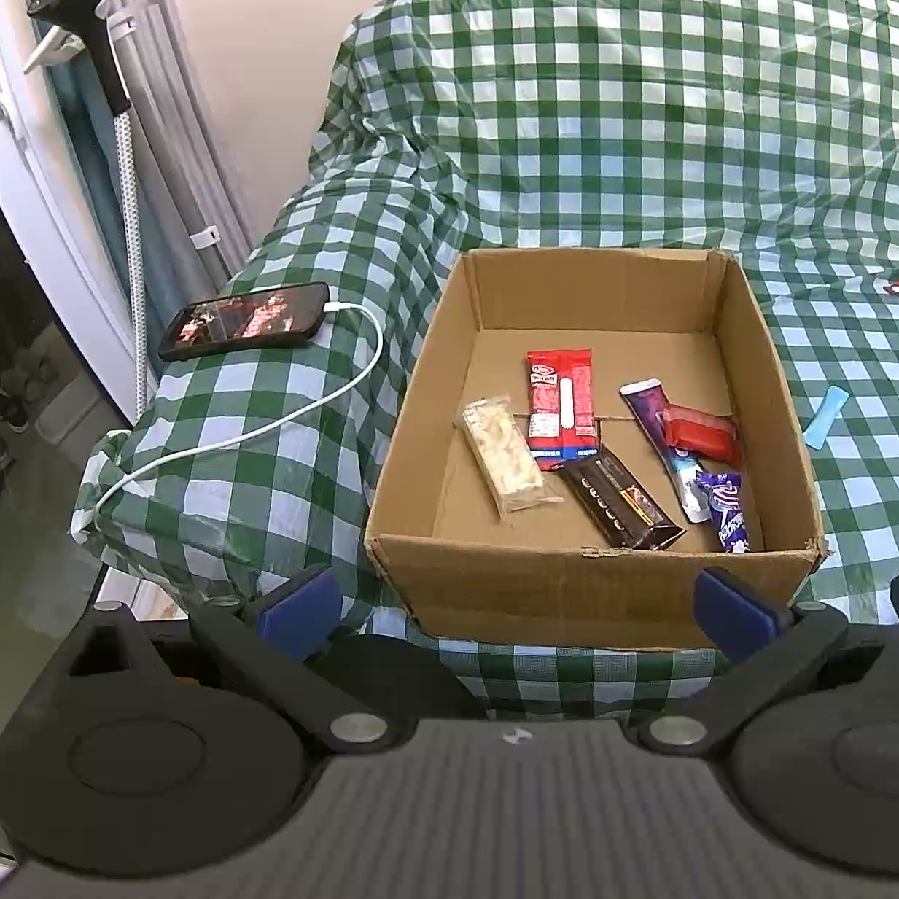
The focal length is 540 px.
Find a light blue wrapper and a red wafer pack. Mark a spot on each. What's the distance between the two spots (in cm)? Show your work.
Light blue wrapper: at (824, 415), depth ~ 49.1 cm
Red wafer pack: at (560, 406), depth ~ 48.5 cm
Gap across the image ~ 27.4 cm
Depth gap = 49.1 - 48.5 = 0.6 cm
Straight-line distance = sqrt(gap across the image**2 + depth gap**2) = sqrt(27.4**2 + 0.6**2) = 27.4 cm
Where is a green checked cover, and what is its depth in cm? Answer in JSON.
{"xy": [682, 133], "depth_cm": 65.6}
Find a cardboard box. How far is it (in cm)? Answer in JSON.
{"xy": [596, 585], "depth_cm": 31.1}
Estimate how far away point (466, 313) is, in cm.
54.4
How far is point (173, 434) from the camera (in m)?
0.333
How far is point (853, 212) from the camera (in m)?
0.665
